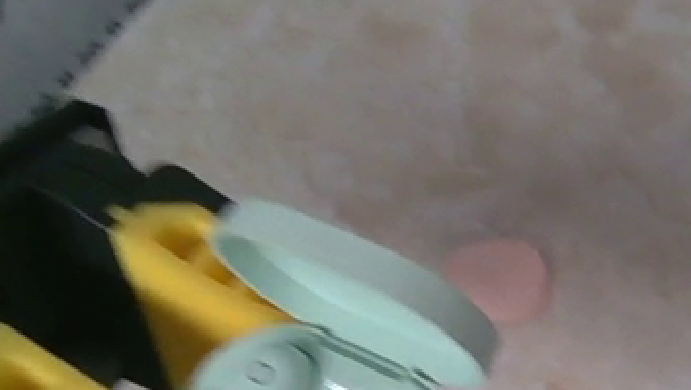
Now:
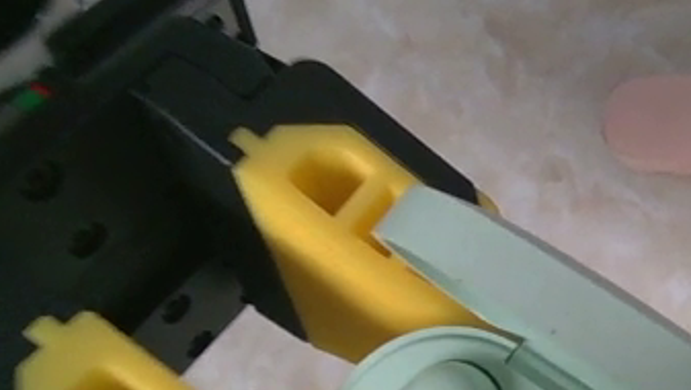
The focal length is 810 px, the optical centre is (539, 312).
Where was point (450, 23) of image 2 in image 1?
[306, 212]
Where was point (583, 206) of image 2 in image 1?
hidden
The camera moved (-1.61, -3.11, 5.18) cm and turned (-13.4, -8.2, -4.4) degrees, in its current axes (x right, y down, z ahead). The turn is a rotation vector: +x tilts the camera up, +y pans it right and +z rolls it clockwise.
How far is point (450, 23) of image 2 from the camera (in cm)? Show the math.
In image 1: (306, 212)
Lens distortion: small
With the camera's turn undone = (306, 212) rotated by (13.4, 8.2, 4.4) degrees = (434, 2)
Parallax in y = 2 - 23 = -21 px
Pixels from centre = 2 - 312 = -310 px
Depth = (focal length * move down - pixels from centre * move ahead) / parallax = (810 * (-3.11) - (-310) * 5.18) / (-21) = (-2519.1 - (-1605.8)) / (-21) = -913.3 / (-21) = 43.5 cm
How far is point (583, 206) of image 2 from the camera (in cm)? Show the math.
In image 1: hidden, so can't triangulate
Estimated depth: about 38.5 cm
